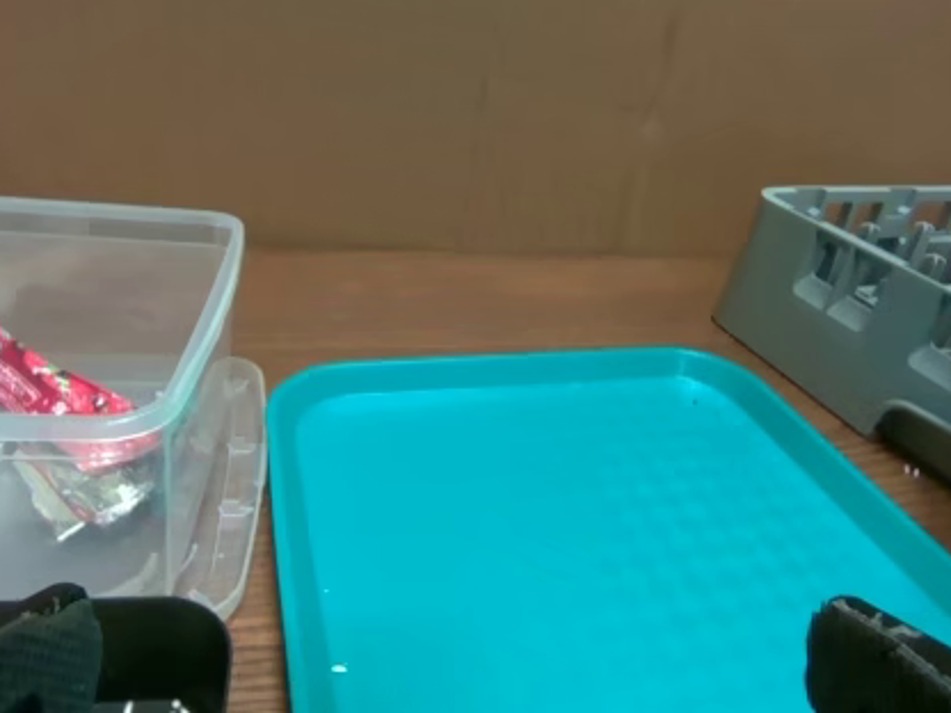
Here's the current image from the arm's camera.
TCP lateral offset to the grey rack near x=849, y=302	right 24 centimetres
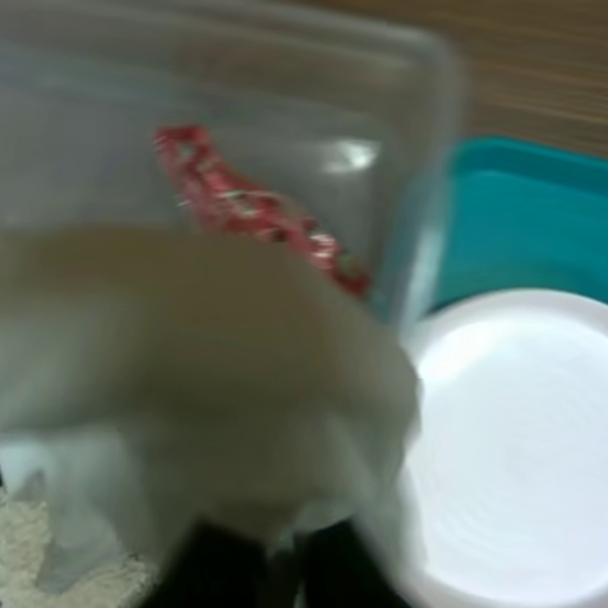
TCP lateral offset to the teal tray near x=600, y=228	right 18 centimetres
